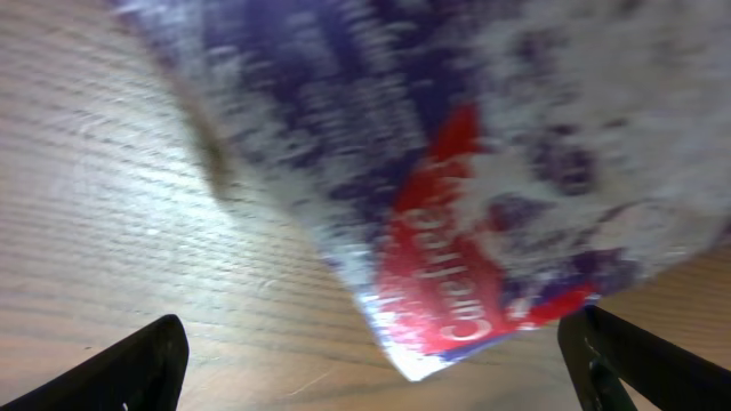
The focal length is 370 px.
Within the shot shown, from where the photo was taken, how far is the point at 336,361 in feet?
0.559

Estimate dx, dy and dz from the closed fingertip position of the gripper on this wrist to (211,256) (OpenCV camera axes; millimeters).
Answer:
(-51, -17, 31)

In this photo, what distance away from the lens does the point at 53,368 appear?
5.59 inches

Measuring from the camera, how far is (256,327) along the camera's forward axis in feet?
0.489

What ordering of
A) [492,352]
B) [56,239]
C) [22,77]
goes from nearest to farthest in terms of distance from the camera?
[22,77] → [56,239] → [492,352]

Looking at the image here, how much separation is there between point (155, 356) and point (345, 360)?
10.4 centimetres

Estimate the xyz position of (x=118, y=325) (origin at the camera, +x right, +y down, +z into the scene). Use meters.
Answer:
(-0.090, 0.045, 0.136)

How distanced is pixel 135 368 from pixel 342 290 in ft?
0.263

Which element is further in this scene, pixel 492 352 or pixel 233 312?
pixel 492 352

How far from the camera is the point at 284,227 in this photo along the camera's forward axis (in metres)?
0.125

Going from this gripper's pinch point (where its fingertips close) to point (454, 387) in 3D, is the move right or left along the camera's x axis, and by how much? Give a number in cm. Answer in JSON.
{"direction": "right", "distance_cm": 5.0}

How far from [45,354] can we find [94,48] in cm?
11.9

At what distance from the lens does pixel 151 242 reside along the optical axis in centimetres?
11.9

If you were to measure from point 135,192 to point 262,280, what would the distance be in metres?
0.051

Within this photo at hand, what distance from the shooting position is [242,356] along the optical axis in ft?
0.516

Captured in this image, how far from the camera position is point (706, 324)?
0.684ft

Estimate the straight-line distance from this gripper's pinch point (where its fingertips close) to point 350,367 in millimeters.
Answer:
90

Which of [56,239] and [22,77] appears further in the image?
[56,239]

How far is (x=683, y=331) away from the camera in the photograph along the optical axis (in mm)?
209

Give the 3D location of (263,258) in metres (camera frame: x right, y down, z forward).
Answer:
(-0.035, 0.019, 0.131)

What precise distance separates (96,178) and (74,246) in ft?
0.089

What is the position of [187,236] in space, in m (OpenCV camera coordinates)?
(-0.057, 0.011, 0.120)

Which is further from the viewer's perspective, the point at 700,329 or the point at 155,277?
the point at 700,329

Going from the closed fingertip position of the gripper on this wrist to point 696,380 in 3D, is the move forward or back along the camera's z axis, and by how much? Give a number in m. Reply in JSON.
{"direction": "back", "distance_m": 0.037}

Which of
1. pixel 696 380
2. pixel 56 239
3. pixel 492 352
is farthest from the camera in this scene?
pixel 492 352

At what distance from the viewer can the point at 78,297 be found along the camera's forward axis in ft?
0.413

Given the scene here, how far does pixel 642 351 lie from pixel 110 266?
0.477 feet
